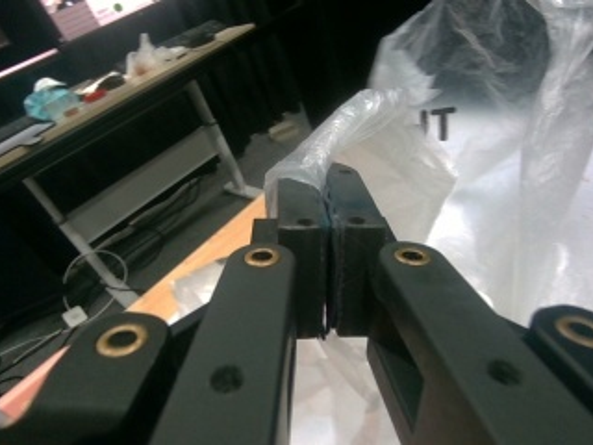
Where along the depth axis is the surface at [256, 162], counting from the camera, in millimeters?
2283
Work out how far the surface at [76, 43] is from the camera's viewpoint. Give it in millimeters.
1415
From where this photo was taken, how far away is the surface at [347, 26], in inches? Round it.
55
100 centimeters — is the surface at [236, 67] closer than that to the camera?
nope
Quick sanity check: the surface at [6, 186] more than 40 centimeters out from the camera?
yep
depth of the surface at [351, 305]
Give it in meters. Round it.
0.09
